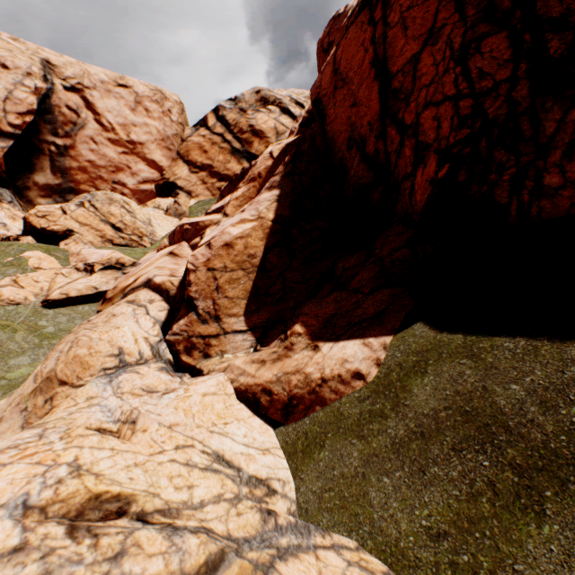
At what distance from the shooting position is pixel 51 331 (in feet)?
46.9

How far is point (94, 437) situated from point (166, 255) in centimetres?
1303

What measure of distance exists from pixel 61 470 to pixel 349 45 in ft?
60.5

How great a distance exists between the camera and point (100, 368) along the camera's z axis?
1030cm

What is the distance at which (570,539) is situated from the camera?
4352 millimetres

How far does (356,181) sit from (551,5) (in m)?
7.84

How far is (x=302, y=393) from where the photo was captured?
8.76 metres

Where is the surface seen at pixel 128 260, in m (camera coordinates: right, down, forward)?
(-10.54, -1.76, 19.11)

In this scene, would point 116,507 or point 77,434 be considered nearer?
point 116,507

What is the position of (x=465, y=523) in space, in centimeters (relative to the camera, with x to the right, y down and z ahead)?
(318, 420, 512)

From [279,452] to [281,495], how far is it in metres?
1.20

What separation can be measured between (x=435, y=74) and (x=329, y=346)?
1019 cm

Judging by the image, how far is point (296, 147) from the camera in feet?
51.5

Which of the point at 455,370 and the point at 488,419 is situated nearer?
the point at 488,419

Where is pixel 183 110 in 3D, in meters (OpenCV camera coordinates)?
(-14.54, -24.86, 40.28)

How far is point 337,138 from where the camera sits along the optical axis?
48.8 feet

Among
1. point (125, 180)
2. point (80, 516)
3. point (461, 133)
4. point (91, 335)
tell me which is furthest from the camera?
point (125, 180)

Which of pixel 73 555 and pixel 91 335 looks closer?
pixel 73 555

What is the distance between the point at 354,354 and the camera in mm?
8711

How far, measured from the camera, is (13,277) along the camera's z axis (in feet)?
53.3

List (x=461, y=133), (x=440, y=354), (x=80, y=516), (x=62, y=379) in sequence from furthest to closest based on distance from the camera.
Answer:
(x=62, y=379)
(x=461, y=133)
(x=440, y=354)
(x=80, y=516)

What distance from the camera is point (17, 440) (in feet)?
18.7

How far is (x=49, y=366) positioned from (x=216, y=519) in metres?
9.05
